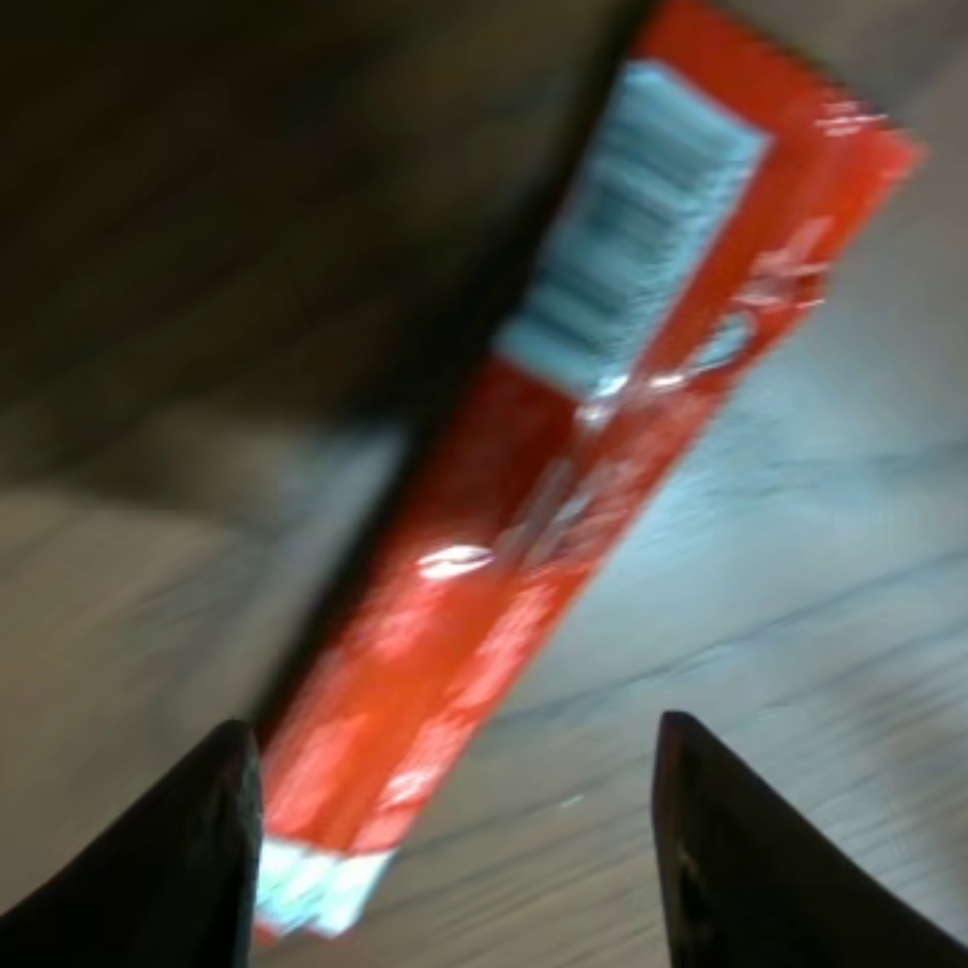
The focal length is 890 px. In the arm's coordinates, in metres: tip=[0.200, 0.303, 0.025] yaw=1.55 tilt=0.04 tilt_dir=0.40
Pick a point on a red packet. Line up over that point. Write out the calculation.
Red packet: pixel (740, 167)
Going straight down, the gripper lands at: (441, 646)
Gap right in the image ≈ 0.031 m
Gap up in the image ≈ 0.062 m
Image right, in the arm's axes = (cos(yaw), sin(yaw)) = (cos(1.55), sin(1.55)) = (0.021, 1.000)
Image up, in the arm's axes = (-sin(yaw), cos(yaw)) = (-1.000, 0.021)
Move = gap right × image right + gap up × image up = 0.031 × (0.021, 1.000) + 0.062 × (-1.000, 0.021) = (-0.061, 0.032) m
New position = tip + move = (0.200, 0.303) + (-0.061, 0.032) = (0.139, 0.335) m
Distance to move = √((-0.061)² + 0.032²) = 0.069 m
Lined up already (within 0.02 m)? 0.069 ≥ 0.02, so no
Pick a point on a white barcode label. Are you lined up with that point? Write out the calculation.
White barcode label: pixel (674, 154)
Going straight down, the gripper lands at: (441, 646)
Gap right in the image ≈ 0.024 m
Gap up in the image ≈ 0.063 m
Image right, in the arm's axes = (cos(yaw), sin(yaw)) = (cos(1.55), sin(1.55)) = (0.021, 1.000)
Image up, in the arm's axes = (-sin(yaw), cos(yaw)) = (-1.000, 0.021)
Move = gap right × image right + gap up × image up = 0.024 × (0.021, 1.000) + 0.063 × (-1.000, 0.021) = (-0.062, 0.025) m
New position = tip + move = (0.200, 0.303) + (-0.062, 0.025) = (0.138, 0.328) m
Distance to move = √((-0.062)² + 0.025²) = 0.067 m
Lined up (within 0.02 m)? 0.067 ≥ 0.02, so no
